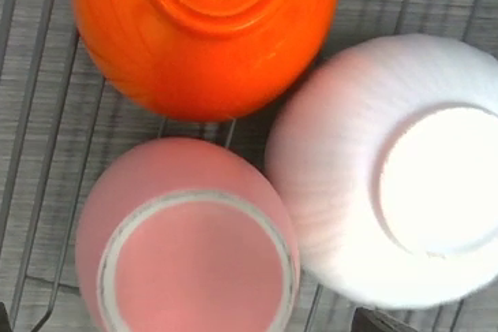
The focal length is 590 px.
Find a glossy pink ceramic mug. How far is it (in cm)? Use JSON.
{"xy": [186, 241], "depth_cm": 16.7}
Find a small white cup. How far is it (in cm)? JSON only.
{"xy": [411, 166], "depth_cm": 20.1}
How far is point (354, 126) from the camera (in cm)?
21.2
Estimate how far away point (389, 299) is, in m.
0.24
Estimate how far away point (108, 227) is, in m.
0.17
